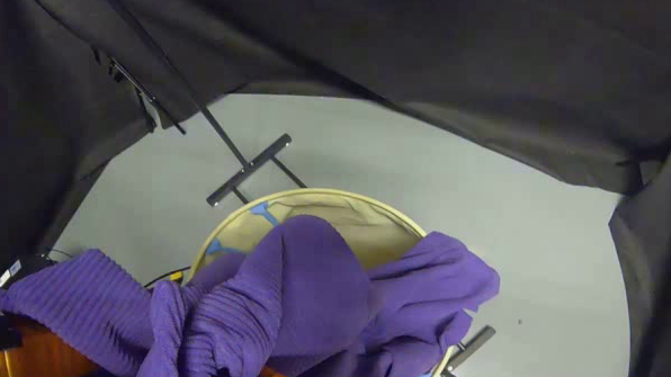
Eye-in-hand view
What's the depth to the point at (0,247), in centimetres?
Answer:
85.1 cm.
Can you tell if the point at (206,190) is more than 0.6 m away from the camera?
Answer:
Yes.
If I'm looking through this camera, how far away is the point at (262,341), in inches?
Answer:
4.9 in.
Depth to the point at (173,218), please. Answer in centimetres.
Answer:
96.3 cm.
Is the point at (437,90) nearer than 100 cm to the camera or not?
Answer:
Yes.
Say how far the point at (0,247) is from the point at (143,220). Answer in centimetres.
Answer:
60.9 cm.
